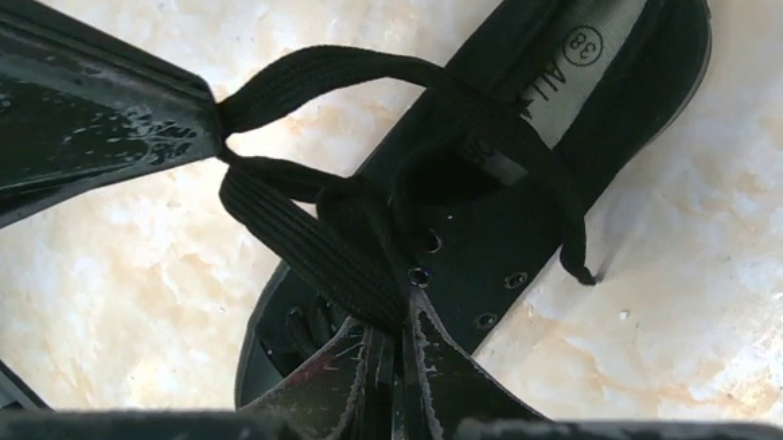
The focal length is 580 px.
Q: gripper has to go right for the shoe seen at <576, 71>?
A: yes
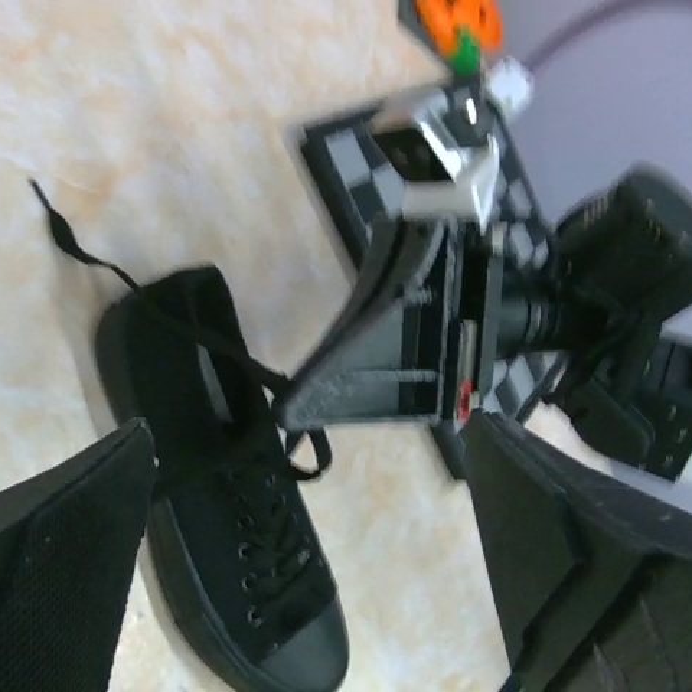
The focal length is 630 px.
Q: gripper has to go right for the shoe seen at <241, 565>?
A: no
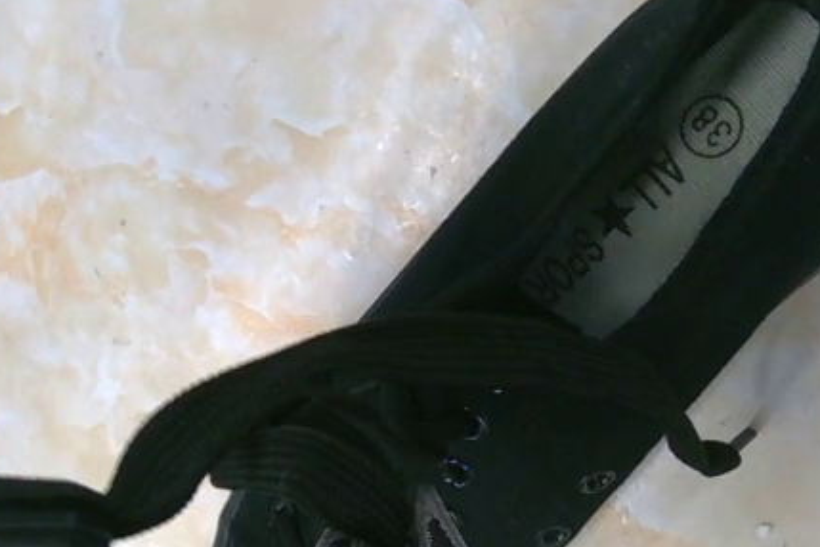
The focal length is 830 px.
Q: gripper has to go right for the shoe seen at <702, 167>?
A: yes
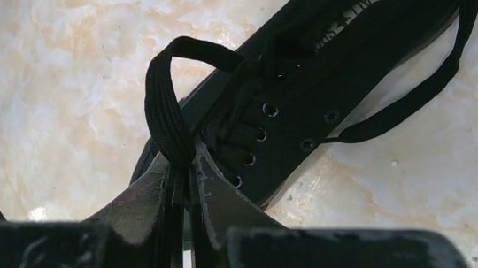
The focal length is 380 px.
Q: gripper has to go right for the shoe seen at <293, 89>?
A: yes
